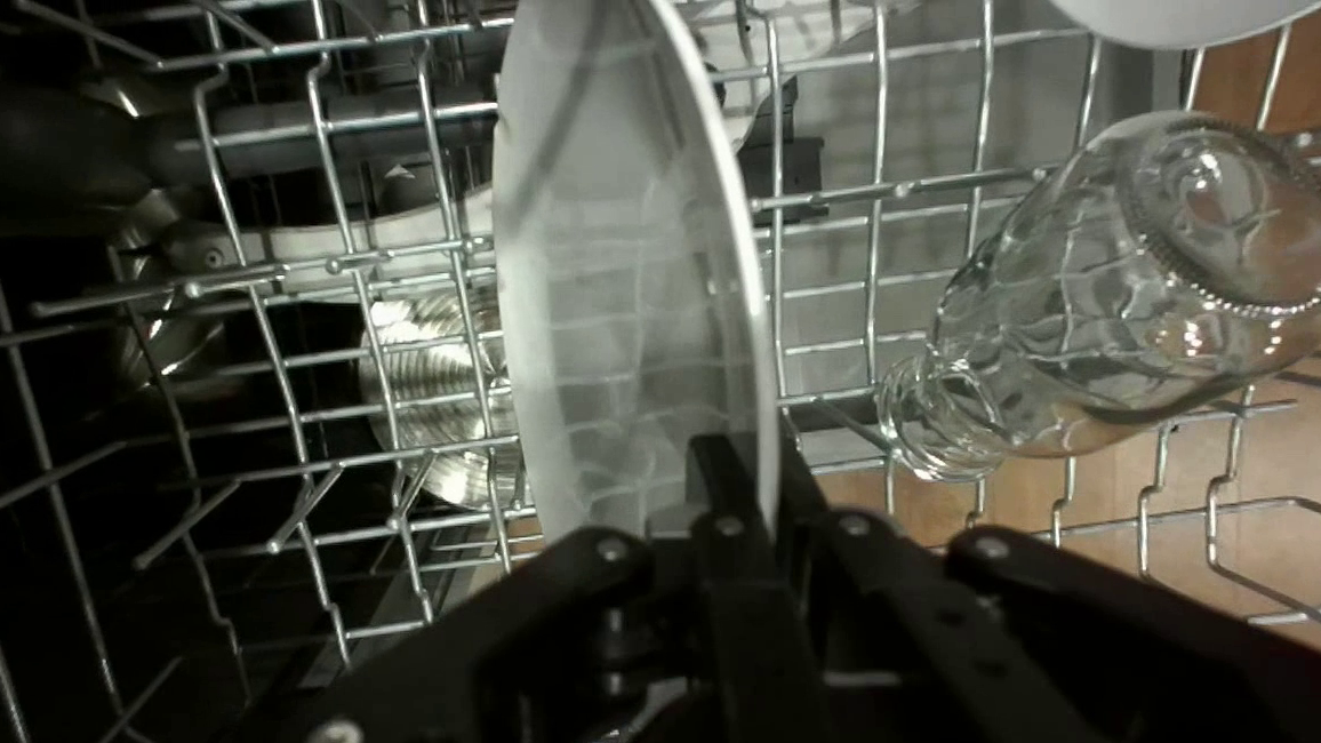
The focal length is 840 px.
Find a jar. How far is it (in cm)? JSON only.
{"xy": [1130, 286], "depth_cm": 21.6}
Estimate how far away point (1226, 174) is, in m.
0.21
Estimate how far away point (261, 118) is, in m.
0.31
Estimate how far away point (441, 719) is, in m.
0.09
